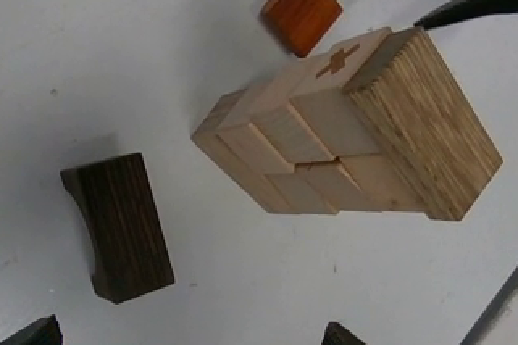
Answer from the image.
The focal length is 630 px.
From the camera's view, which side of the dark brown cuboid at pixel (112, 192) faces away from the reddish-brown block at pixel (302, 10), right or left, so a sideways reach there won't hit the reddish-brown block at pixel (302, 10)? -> left
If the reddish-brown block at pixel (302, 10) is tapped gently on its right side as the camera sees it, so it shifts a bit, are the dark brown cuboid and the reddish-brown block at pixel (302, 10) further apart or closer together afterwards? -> closer together
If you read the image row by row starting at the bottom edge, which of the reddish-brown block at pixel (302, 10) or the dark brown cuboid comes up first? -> the dark brown cuboid
